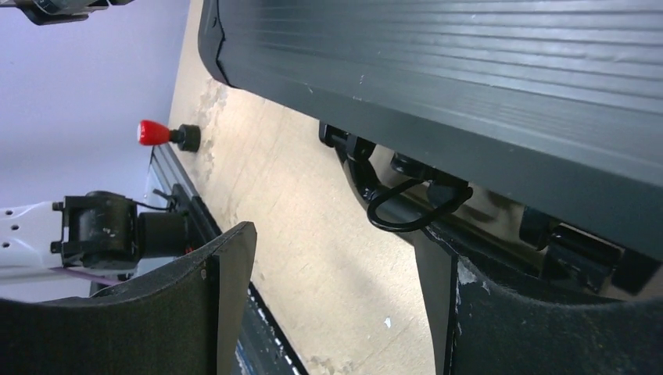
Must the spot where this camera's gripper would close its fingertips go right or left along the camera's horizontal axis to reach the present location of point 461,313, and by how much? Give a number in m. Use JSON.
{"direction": "right", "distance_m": 0.036}

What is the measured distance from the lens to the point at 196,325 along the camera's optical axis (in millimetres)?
87

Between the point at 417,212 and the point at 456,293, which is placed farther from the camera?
the point at 417,212

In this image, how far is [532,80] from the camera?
0.065m

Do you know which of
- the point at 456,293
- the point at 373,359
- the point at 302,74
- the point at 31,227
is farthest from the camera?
the point at 31,227

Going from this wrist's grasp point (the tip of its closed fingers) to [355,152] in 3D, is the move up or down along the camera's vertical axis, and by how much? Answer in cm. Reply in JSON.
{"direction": "up", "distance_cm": 3.6}

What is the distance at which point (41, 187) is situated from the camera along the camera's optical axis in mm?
606

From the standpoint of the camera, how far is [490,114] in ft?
0.231

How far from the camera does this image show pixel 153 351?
0.220ft

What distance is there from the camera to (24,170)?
579mm

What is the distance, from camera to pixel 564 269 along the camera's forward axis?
0.110 m

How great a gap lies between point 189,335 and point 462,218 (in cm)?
14.0

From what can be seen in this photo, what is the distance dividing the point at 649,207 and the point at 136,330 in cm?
8.8

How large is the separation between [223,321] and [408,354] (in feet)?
0.448

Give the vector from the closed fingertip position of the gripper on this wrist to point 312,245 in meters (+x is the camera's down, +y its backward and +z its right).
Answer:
(0.028, -0.129, -0.019)

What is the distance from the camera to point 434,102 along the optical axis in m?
0.081

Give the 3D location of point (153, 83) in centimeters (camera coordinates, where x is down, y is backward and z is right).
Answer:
(-20.2, -62.3, -34.1)

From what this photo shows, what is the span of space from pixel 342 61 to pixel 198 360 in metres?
0.095

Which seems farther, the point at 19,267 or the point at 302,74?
the point at 19,267

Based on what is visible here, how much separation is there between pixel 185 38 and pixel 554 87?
633mm

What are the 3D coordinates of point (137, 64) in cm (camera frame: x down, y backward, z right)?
(-22.8, -59.5, -35.5)

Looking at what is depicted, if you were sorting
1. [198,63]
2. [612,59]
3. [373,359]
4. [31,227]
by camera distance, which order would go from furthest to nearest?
[198,63], [31,227], [373,359], [612,59]

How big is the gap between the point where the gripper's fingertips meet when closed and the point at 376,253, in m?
0.084

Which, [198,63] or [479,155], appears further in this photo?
[198,63]

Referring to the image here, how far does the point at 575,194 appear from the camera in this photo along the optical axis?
0.061m

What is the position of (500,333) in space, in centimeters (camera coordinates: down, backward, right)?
(3.0, -7.1, 3.4)

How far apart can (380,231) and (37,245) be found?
36.2 centimetres
